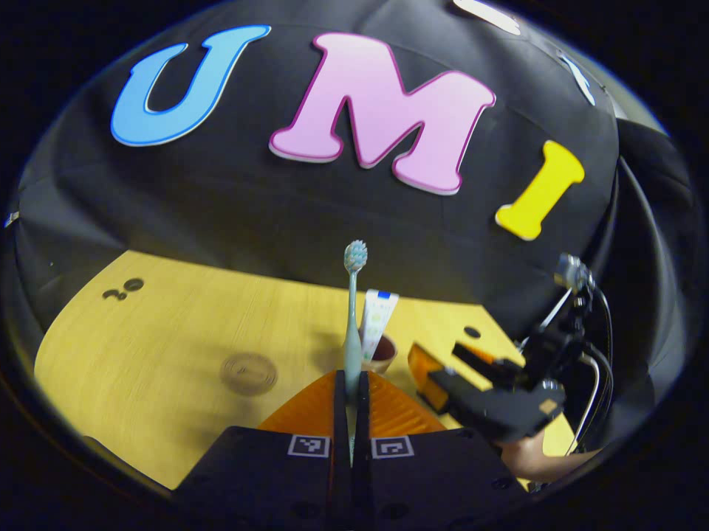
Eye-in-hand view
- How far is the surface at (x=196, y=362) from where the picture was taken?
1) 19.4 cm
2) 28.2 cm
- 2
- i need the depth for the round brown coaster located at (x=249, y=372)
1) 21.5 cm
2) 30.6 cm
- 2
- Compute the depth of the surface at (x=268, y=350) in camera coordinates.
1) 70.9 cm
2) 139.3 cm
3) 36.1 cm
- 3
